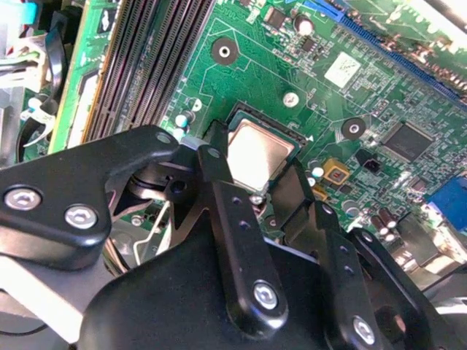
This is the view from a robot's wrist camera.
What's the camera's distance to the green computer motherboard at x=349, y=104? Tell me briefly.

Roughly 142mm.

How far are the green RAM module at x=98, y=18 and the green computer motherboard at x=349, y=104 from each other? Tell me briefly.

Estimated: 114mm.

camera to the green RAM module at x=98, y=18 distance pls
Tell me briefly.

It's about 100mm away.

